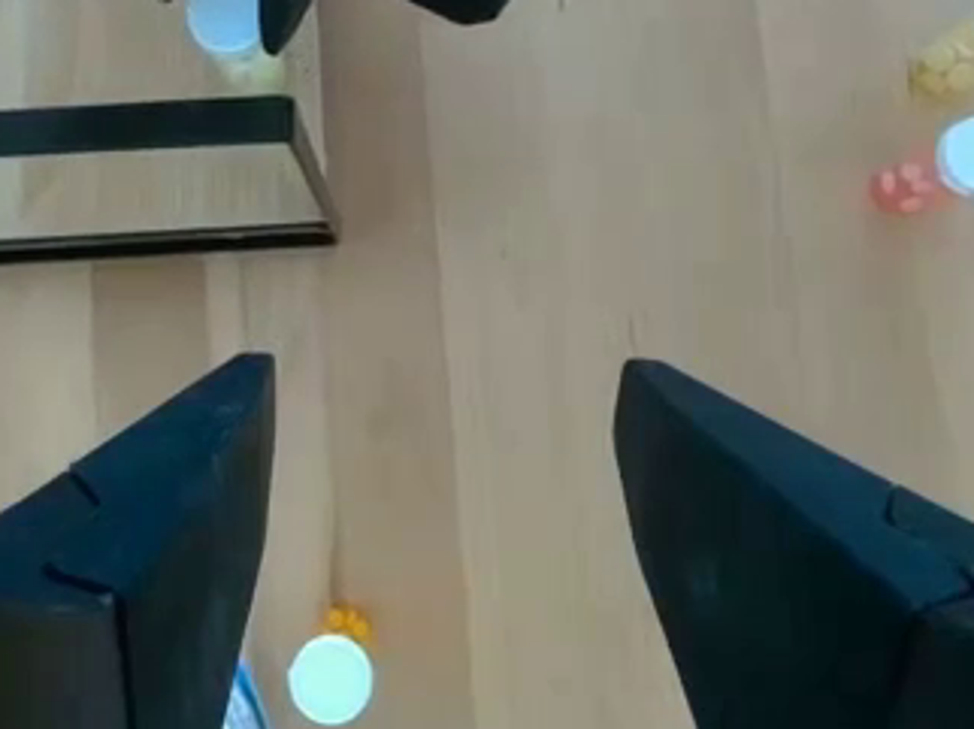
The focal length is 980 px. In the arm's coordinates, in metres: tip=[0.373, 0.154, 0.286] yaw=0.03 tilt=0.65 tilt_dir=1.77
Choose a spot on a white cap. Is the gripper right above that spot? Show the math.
White cap: at (331, 676)
Going straight down, the gripper lands at: (485, 490)
Gap right in the image ≈ -0.053 m
Gap up in the image ≈ -0.061 m
Image right, in the arm's axes = (cos(yaw), sin(yaw)) = (cos(0.03), sin(0.03)) = (1.000, 0.030)
Image up, in the arm's axes = (-sin(yaw), cos(yaw)) = (-0.030, 1.000)
Move = gap right × image right + gap up × image up = -0.053 × (1.000, 0.030) + (-0.061) × (-0.030, 1.000) = (-0.051, -0.063) m
Target = tip + move = (0.373, 0.154) + (-0.051, -0.063) = (0.322, 0.091) m
Distance to move = √((-0.051)² + (-0.063)²) = 0.081 m
Lined up (within 0.02 m)? 0.081 ≥ 0.02, so no
